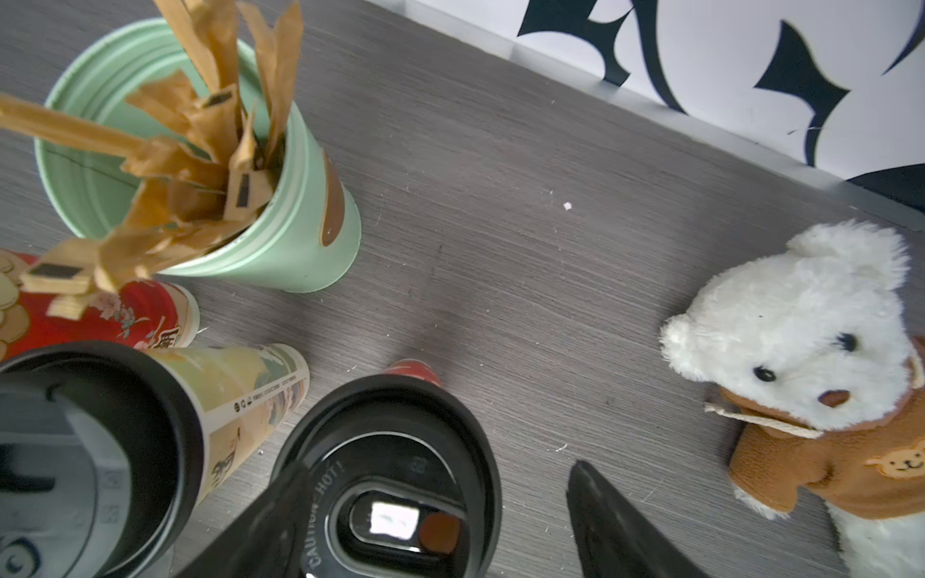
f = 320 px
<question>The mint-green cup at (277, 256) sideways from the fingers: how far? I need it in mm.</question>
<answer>88 millimetres left</answer>
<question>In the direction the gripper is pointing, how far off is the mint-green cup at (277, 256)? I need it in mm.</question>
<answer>94 millimetres</answer>
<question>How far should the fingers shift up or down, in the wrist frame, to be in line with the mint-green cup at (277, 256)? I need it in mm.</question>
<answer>28 millimetres up</answer>
